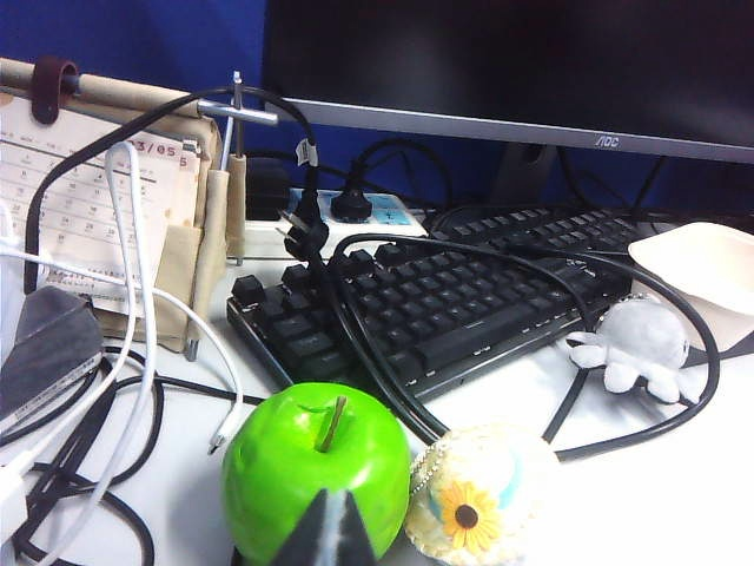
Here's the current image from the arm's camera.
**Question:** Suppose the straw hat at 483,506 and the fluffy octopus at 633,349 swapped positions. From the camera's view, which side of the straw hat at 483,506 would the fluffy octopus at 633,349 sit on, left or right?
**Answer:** left

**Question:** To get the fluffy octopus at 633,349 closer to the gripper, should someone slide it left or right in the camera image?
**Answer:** left

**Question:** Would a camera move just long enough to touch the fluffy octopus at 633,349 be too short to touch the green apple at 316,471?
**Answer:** no

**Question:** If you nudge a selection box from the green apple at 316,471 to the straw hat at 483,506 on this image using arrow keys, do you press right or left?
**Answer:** right

